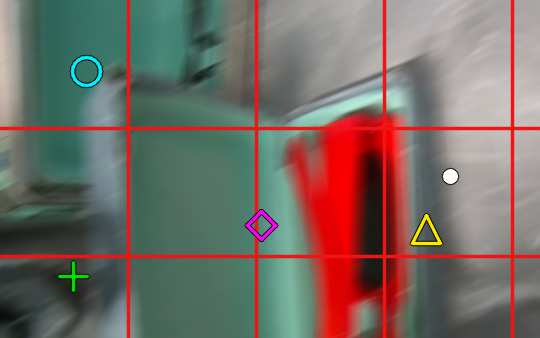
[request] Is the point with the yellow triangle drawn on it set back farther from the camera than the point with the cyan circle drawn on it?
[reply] No.
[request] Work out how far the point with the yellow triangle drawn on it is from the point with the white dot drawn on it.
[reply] About 19 millimeters.
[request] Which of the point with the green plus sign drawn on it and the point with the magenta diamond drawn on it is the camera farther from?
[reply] Probably the point with the magenta diamond drawn on it.
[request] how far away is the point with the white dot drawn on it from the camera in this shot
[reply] It's roughly 100 millimeters from the lens.
